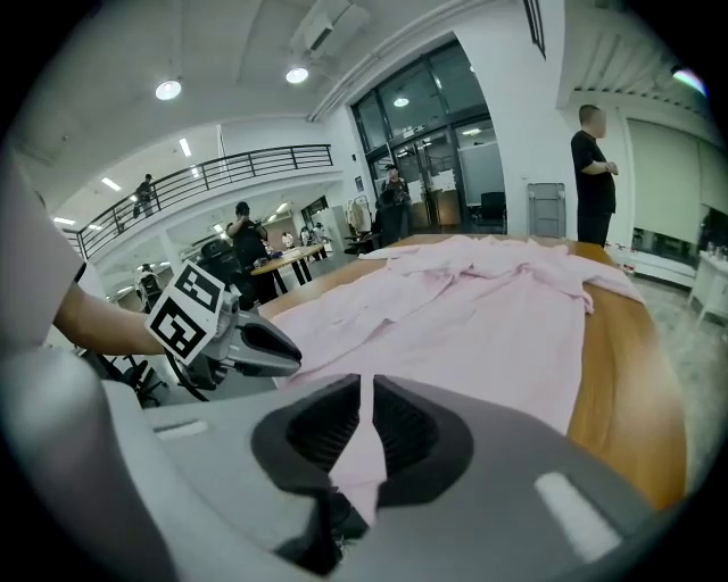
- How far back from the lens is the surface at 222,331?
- Around 16 cm.
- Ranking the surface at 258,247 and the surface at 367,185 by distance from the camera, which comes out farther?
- My answer is the surface at 367,185.
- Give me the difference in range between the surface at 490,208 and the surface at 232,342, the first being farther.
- By about 255 cm.
